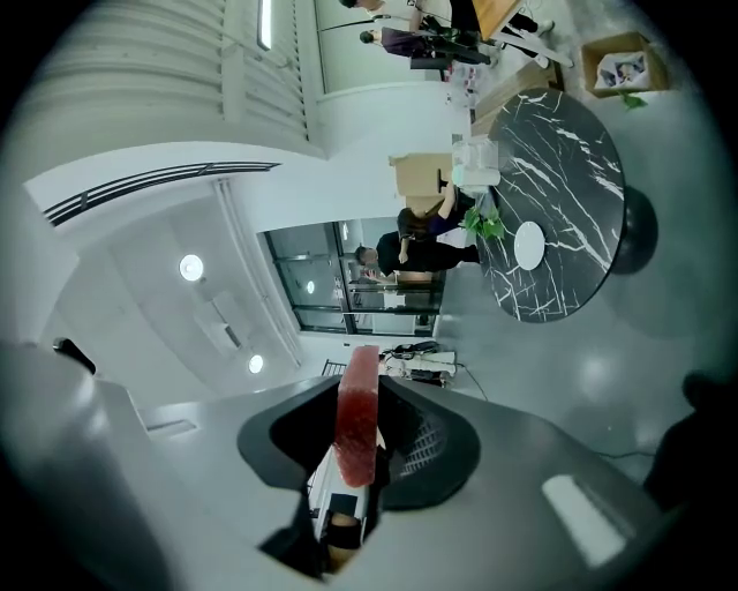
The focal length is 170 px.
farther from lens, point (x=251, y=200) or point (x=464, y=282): point (x=251, y=200)
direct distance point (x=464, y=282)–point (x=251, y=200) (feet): 15.1
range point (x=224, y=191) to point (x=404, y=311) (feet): 17.3
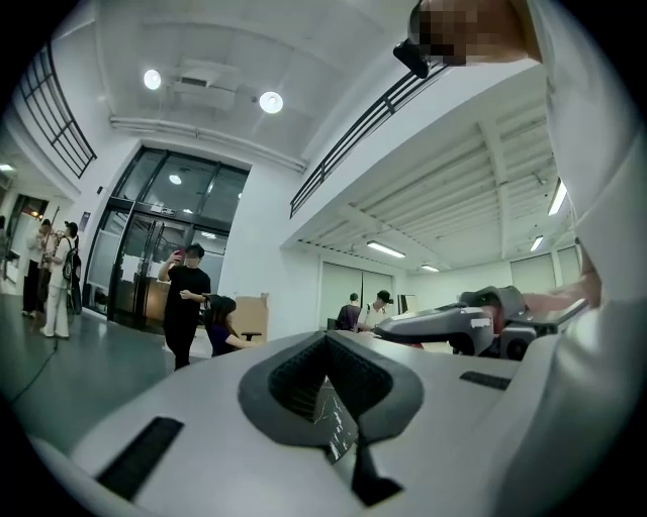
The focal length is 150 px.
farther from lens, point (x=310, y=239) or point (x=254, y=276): point (x=310, y=239)
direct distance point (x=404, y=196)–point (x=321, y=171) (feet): 4.9
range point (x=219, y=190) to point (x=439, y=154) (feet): 14.6
